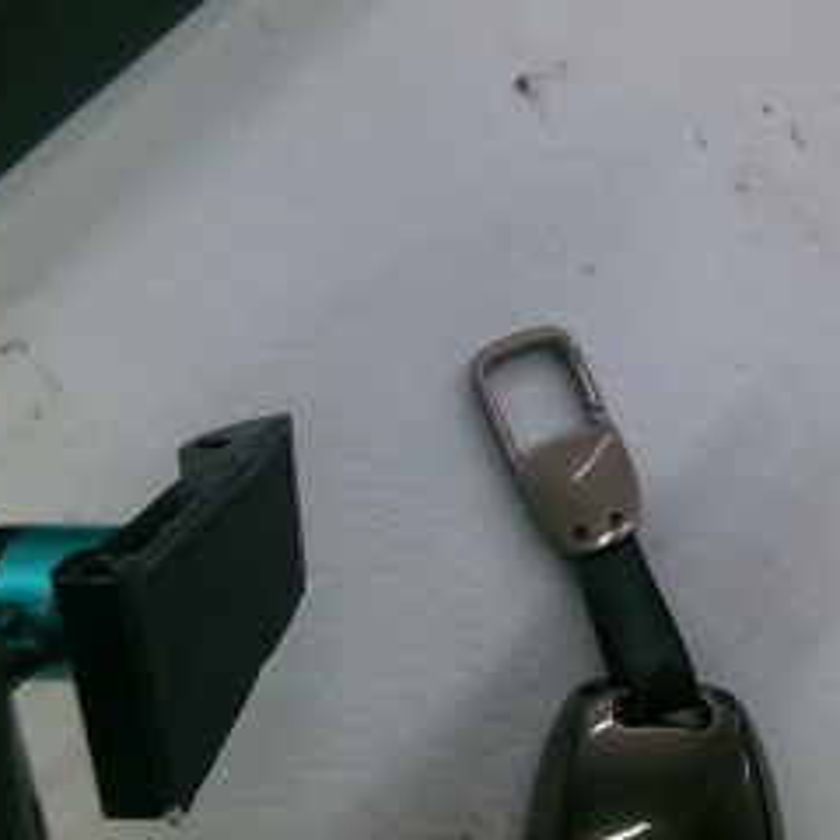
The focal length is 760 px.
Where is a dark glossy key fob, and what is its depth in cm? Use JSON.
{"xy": [652, 771], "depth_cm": 11.5}
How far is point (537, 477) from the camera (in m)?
0.135
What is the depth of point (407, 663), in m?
0.134
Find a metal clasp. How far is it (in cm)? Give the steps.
Location: (537, 376)
Edge pixels: (512, 338), (608, 545)
Size in the image = √((608 - 512)² + (545 - 338)²) = 228 px
Real size ≈ 4.2 cm
Distance = focal length · real size / size in the image = 760 · 4.2 / 228 = 14.0 cm
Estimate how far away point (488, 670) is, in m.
0.135
